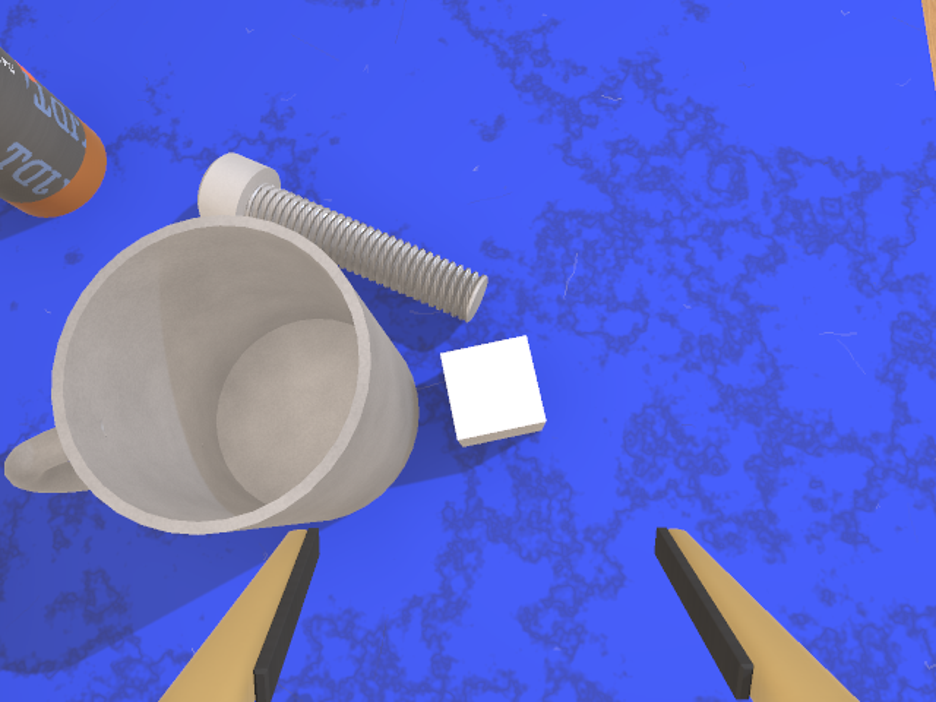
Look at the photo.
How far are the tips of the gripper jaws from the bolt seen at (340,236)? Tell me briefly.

Estimated at 6.0 inches.

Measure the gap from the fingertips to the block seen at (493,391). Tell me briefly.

I'd put it at 3.7 inches.

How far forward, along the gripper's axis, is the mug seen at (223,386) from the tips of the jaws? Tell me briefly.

Approx. 5.1 inches.

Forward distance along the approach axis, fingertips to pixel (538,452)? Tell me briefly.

4.4 inches.

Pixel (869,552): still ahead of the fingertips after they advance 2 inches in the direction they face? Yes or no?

yes

